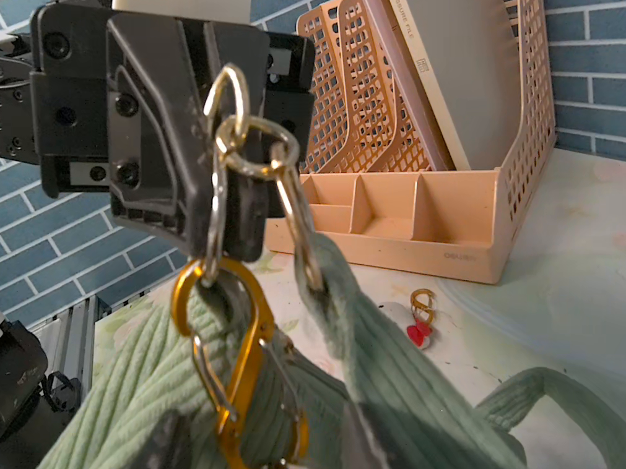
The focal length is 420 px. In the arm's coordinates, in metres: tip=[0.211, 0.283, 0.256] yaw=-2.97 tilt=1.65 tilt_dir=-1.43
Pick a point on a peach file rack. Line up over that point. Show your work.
Peach file rack: pixel (437, 223)
Where the gripper would land: (258, 422)
Error right in the picture ≈ 0.151 m
Error up in the picture ≈ 0.367 m
Picture right, in the arm's axes = (cos(yaw), sin(yaw)) = (cos(-2.97), sin(-2.97)) = (-0.985, -0.171)
Picture up, in the arm's axes = (-sin(yaw), cos(yaw)) = (0.171, -0.985)
Move = error right × picture right + error up × picture up = 0.151 × (-0.985, -0.171) + 0.367 × (0.171, -0.985) = (-0.086, -0.387) m
Goal = tip + move = (0.211, 0.283) + (-0.086, -0.387) = (0.125, -0.104) m
Length of the move = √((-0.086)² + (-0.387)²) = 0.396 m
Lined up to begin with (within 0.02 m)? 0.396 ≥ 0.02, so no
